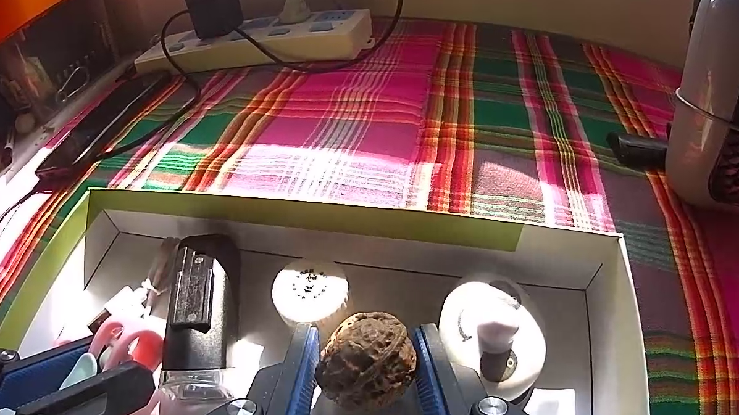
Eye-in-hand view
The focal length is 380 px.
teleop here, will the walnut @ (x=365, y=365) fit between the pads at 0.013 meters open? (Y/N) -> N
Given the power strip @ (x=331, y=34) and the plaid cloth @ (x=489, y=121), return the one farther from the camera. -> power strip
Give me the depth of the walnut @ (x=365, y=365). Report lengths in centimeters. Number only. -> 10.2
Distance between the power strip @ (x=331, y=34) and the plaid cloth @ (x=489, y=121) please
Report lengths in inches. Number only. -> 6.0
